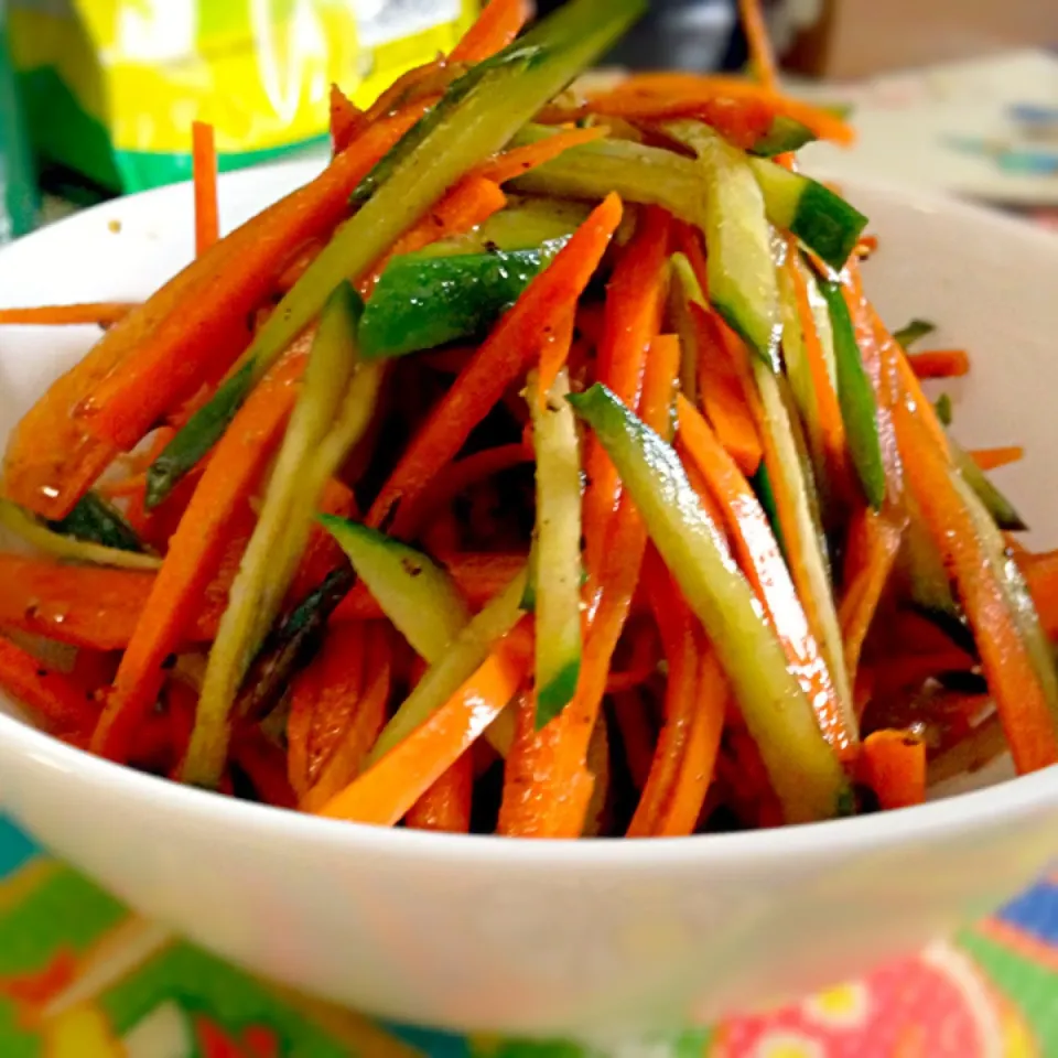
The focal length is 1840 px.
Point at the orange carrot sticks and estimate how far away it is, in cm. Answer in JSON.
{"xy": [614, 595], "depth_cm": 19.5}
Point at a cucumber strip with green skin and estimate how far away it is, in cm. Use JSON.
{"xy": [271, 539], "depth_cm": 20.3}
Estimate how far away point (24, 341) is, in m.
0.252
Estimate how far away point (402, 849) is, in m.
0.160
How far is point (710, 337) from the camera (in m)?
0.218
